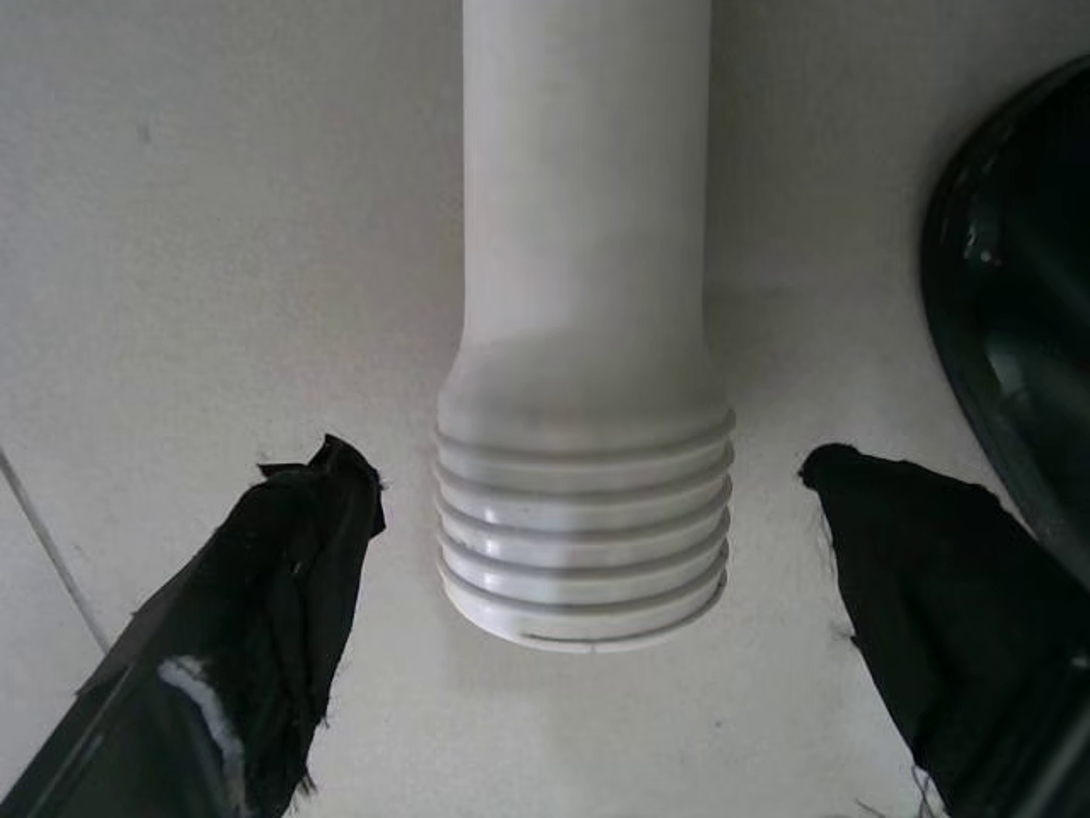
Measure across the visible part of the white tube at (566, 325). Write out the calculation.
Actual size ≈ 3.4 cm
Edges: (465, 325), (700, 325)
Apparent size = 700 - 465 = 235 px
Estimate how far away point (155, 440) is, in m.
0.145
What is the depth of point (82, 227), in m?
0.131
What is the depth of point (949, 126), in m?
0.113
